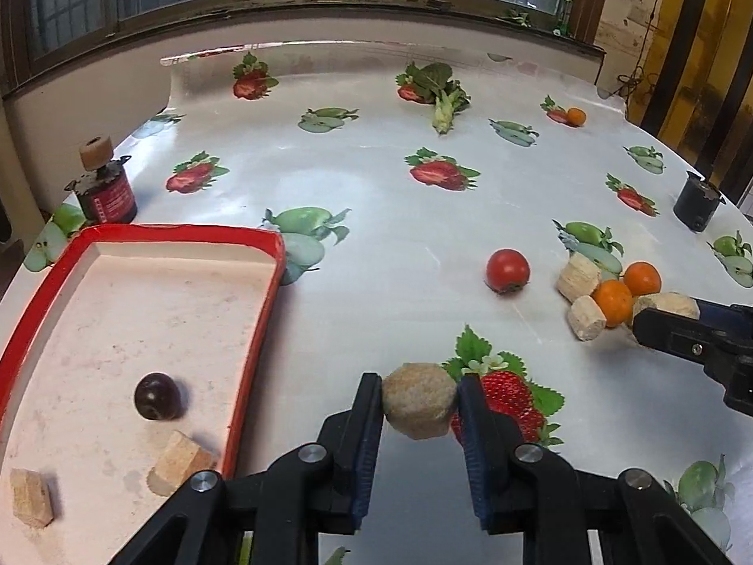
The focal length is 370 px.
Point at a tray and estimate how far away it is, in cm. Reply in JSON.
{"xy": [133, 301], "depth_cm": 20.6}
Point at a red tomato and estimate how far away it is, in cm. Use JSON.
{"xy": [508, 269], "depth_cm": 24.5}
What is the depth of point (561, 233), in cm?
32.6
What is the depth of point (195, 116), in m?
0.424
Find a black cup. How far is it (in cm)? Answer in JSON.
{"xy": [698, 200], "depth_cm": 36.6}
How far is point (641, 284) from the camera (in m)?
0.261
